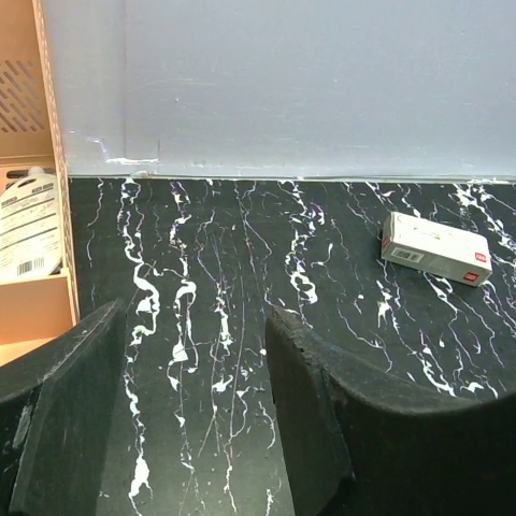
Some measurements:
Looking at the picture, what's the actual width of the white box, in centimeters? 5.8 cm
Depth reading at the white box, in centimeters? 47.2 cm
